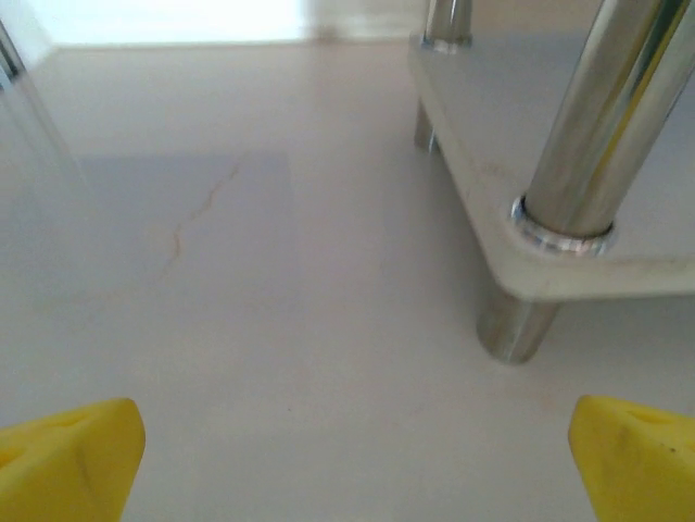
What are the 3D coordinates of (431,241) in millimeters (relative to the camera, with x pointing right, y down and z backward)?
(43, -9, -218)

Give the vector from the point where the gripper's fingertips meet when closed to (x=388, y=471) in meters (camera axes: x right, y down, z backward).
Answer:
(0.012, 0.035, -0.046)

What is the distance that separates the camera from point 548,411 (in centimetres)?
15.4

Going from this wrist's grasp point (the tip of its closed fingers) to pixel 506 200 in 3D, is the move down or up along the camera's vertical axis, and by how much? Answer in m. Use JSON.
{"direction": "up", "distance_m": 0.054}

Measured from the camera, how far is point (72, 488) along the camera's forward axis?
0.073 m

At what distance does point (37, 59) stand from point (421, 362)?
48.8 cm

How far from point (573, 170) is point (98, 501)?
0.128 m

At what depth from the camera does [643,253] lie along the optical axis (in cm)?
12.1

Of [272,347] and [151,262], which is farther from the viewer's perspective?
[151,262]

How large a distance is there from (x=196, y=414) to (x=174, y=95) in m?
0.277

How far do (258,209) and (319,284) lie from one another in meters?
0.066

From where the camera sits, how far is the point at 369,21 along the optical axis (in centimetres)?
42.2

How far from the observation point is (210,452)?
5.66 inches

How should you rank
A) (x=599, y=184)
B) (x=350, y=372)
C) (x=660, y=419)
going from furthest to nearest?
(x=350, y=372)
(x=599, y=184)
(x=660, y=419)

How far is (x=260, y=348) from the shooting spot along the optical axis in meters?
0.173

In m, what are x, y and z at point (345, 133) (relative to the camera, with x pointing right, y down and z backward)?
(-0.002, -0.088, -0.296)

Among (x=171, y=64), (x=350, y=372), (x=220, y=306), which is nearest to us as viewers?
(x=350, y=372)

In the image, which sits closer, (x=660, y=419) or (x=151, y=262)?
(x=660, y=419)

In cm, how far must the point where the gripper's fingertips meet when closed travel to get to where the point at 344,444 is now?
6.0

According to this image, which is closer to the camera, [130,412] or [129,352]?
[130,412]

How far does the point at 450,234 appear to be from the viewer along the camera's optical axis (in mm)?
222

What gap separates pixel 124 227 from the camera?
0.740ft

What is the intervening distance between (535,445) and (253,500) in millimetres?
96

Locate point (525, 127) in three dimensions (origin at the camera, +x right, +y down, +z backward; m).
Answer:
(0.072, -0.054, -0.172)

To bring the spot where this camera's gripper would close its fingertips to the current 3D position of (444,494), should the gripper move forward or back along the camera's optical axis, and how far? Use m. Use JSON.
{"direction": "forward", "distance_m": 0.041}

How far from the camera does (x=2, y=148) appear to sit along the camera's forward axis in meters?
0.281

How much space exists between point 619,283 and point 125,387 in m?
0.172
